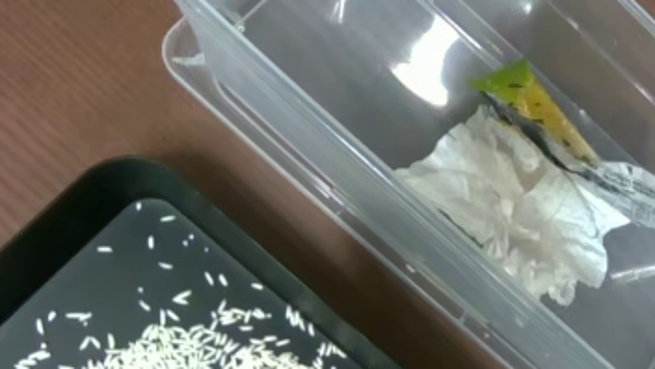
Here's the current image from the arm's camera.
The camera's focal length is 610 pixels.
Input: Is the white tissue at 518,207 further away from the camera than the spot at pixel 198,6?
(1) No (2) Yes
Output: (2)
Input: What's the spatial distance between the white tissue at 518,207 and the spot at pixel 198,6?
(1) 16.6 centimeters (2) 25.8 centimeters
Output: (1)
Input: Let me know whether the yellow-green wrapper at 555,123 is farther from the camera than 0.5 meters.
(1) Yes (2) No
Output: (2)
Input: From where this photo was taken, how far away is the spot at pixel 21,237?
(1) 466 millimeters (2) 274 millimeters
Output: (2)
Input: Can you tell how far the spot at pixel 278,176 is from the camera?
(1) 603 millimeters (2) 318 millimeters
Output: (2)
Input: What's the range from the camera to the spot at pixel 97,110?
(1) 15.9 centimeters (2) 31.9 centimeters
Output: (2)
